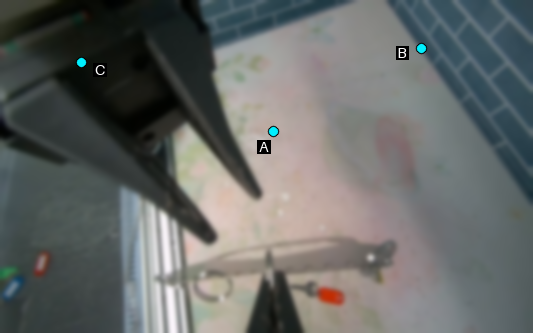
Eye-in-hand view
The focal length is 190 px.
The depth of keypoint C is 6.2 cm.
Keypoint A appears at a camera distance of 47.8 cm.
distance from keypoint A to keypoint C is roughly 42.7 cm
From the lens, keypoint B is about 51.4 cm away.
